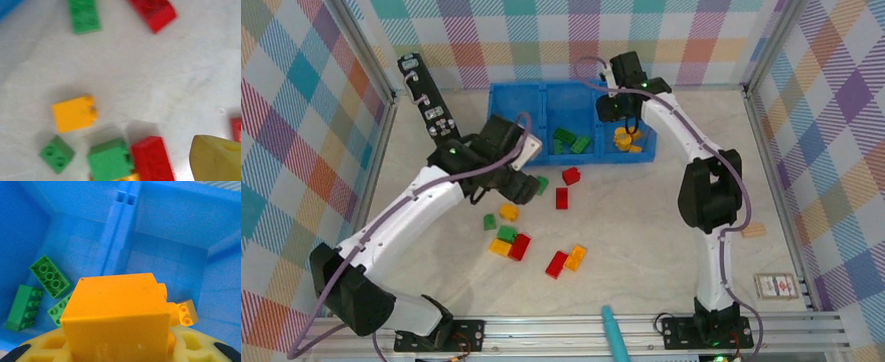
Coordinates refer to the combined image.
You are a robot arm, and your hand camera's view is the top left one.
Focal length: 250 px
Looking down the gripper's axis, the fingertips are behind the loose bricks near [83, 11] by 20.8 centimetres.
